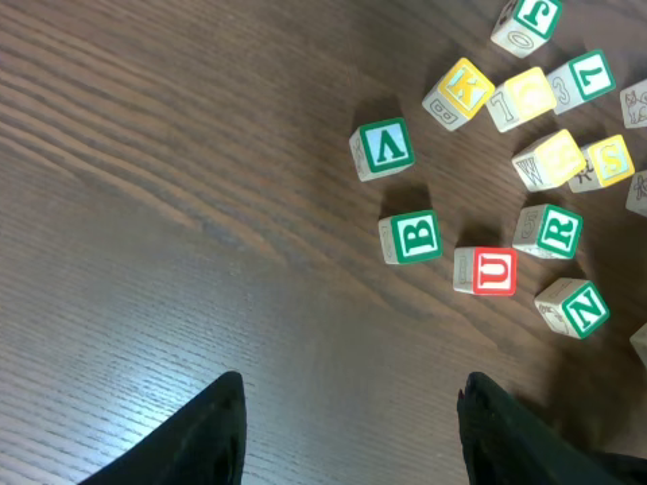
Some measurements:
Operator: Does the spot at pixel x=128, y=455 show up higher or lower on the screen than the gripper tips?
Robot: lower
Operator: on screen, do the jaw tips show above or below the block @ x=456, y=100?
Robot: below
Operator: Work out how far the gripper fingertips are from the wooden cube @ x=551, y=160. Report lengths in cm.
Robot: 25.4
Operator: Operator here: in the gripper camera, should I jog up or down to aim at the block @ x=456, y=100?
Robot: up
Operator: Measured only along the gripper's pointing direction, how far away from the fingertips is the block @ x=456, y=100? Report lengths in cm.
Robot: 22.0
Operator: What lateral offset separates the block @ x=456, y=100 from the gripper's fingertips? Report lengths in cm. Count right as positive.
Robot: +6.8
